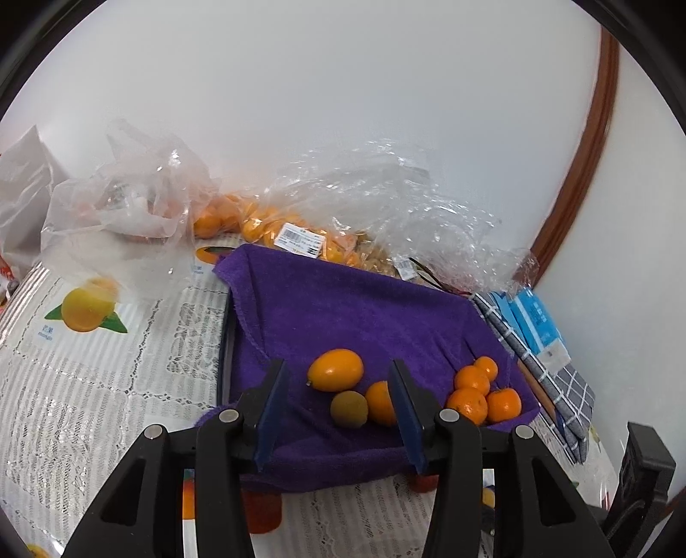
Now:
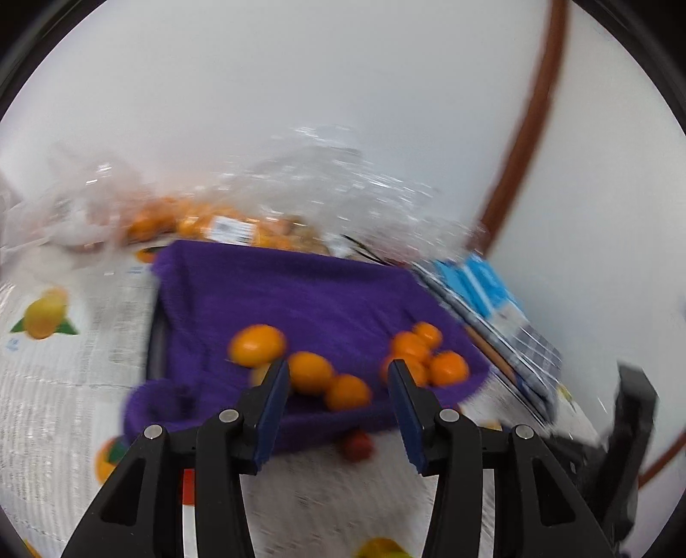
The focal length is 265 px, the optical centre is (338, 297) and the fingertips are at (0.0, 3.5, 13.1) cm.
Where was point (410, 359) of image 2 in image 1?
[474, 392]
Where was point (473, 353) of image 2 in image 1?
[524, 390]
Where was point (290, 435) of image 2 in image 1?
[361, 462]
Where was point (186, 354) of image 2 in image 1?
[256, 371]
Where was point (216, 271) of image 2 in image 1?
[285, 282]
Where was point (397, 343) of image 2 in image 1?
[461, 375]
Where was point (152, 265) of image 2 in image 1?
[214, 267]
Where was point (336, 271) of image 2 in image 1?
[402, 294]
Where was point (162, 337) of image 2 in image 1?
[232, 349]
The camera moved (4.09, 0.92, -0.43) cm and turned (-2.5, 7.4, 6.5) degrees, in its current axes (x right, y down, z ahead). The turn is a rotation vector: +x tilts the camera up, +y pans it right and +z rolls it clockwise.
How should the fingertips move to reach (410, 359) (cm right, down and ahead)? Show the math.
Match in image 1: (474, 392)
Lens distortion: too large to triangulate
Depth: about 23.3 cm
Right of the camera: about 6.6 cm
Down from the camera: about 5.6 cm
From the fingertips = (right, down, depth) - fingertips = (6.6, 5.6, 23.3) - (0.0, 3.5, 13.1) = (6.6, 2.1, 10.2) cm
Would closing now pinch that exact spot? no
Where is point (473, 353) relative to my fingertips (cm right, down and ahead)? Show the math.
Match in image 1: (524, 390)
Lens distortion: too large to triangulate
Depth: about 28.5 cm
Right of the camera: about 16.2 cm
Down from the camera: about 6.7 cm
From the fingertips = (right, down, depth) - fingertips = (16.2, 6.7, 28.5) - (0.0, 3.5, 13.1) = (16.2, 3.2, 15.4) cm
Would closing now pinch that exact spot? no
